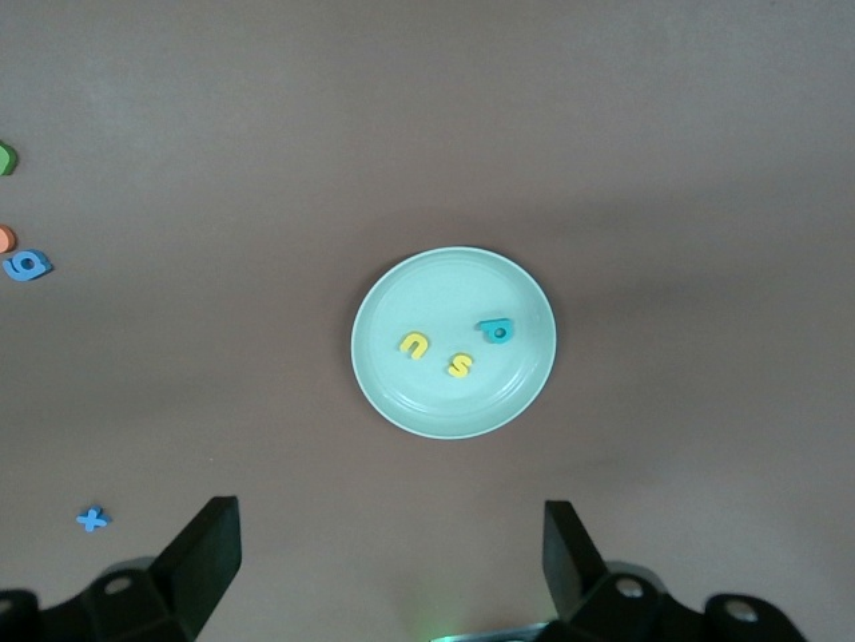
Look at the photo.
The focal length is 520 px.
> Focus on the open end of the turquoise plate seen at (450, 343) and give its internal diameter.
188mm
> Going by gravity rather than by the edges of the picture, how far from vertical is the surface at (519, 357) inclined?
72°
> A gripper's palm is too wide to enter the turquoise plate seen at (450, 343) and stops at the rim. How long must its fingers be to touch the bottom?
21mm
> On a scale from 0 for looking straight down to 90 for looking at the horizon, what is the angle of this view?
19°
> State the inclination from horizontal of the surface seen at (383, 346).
10°
